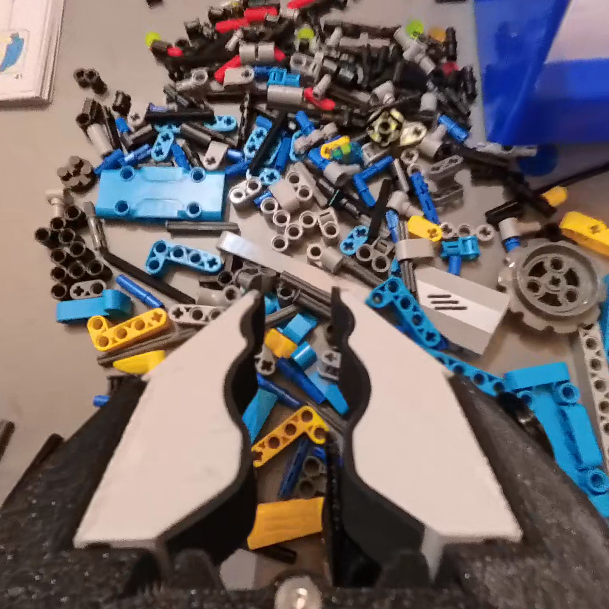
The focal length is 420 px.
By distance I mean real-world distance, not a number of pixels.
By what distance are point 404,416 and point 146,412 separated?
0.172 feet

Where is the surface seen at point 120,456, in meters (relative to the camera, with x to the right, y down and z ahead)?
(-0.033, 0.028, 0.073)

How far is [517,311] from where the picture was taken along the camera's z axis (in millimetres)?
163

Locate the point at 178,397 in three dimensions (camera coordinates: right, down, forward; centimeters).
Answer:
(-2.7, 2.0, 8.7)

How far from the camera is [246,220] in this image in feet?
0.625

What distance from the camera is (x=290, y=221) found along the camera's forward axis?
0.181m

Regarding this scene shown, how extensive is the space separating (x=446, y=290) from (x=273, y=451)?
0.092 m

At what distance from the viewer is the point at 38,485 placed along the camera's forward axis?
6.8 centimetres

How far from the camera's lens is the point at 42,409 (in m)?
0.170

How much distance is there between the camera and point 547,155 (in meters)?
0.188

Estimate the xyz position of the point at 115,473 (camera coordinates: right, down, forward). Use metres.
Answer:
(-0.033, 0.030, 0.070)

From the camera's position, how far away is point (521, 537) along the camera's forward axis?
0.060m

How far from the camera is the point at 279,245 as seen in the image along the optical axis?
0.602 feet

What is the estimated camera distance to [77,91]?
0.702 ft
